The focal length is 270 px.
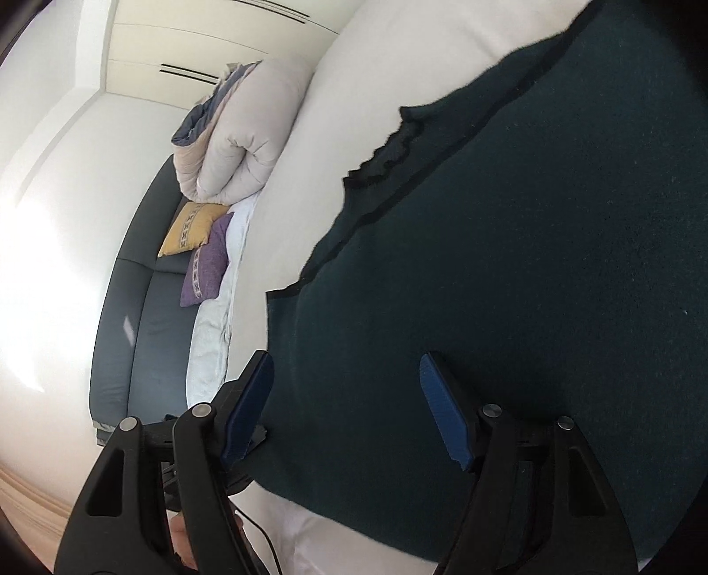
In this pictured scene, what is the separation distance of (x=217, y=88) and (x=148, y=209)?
848mm

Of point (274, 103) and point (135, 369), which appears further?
point (135, 369)

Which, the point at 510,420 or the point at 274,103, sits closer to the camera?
the point at 510,420

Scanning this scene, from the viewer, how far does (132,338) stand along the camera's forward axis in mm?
1165

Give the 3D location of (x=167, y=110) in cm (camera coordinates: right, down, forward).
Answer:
(-143.0, -141.9, 147.6)

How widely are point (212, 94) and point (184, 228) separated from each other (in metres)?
0.574

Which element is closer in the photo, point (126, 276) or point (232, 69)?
point (232, 69)

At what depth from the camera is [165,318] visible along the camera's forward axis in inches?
47.09

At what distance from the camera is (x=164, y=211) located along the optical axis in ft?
3.999

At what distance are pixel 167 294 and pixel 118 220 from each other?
695mm

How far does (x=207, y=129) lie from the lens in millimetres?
650

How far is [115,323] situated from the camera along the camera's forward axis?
1125 mm

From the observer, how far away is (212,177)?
0.815m

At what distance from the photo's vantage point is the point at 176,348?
1.202 metres

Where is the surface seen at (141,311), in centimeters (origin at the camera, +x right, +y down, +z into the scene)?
(-113.3, 11.8, 119.2)

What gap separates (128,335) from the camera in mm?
1157

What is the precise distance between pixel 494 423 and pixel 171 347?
4.964 ft

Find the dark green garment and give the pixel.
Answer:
(509, 266)
